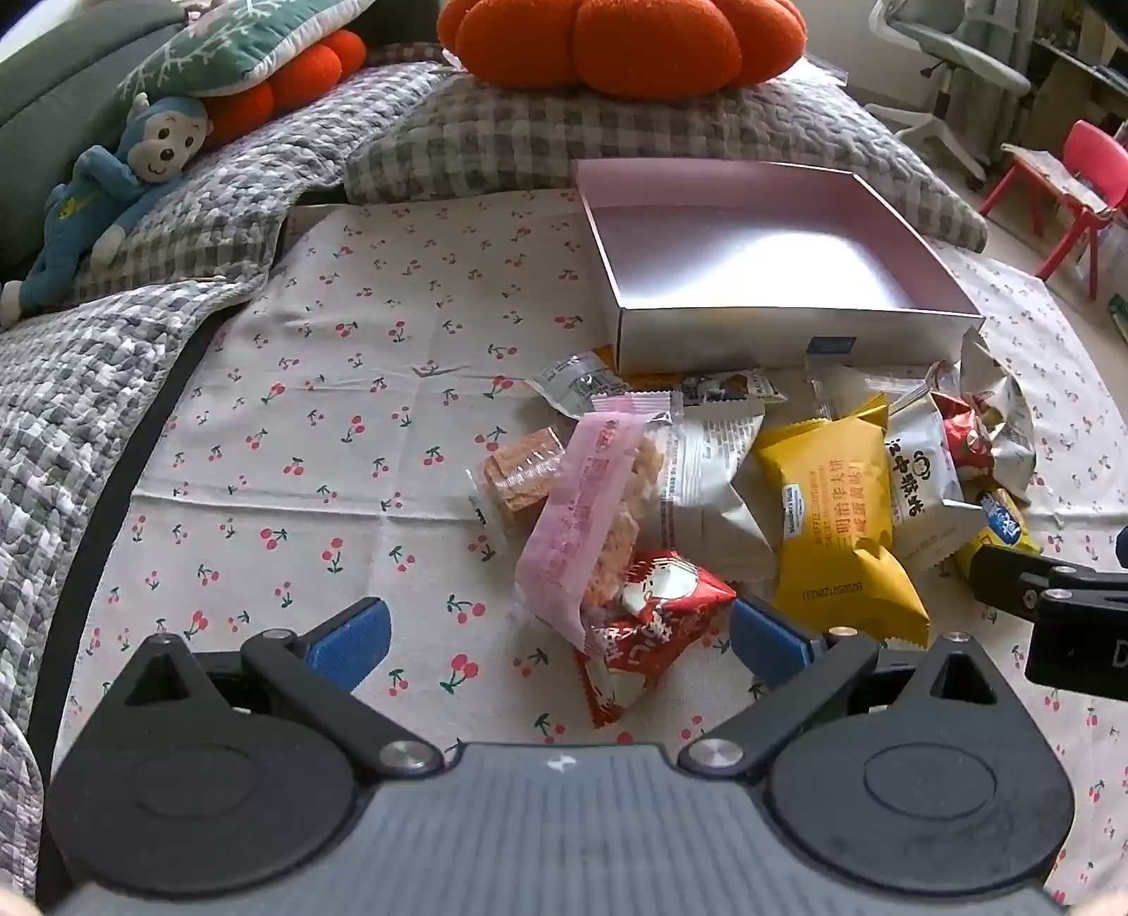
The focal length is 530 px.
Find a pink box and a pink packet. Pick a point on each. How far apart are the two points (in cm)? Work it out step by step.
Pink box: at (726, 265), depth ~ 33.7 cm
Pink packet: at (562, 554), depth ~ 19.7 cm
Offset across the image ~ 21.5 cm
Depth offset = 33.7 - 19.7 = 14.0 cm
Straight-line distance = sqrt(offset across the image**2 + depth offset**2) = sqrt(21.5**2 + 14.0**2) = 25.7 cm
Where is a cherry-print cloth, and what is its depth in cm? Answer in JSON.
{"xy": [307, 481], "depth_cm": 26.7}
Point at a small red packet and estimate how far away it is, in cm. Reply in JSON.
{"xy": [671, 599], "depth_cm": 18.2}
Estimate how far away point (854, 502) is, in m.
0.182
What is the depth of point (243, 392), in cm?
30.7
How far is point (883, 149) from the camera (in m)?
0.356
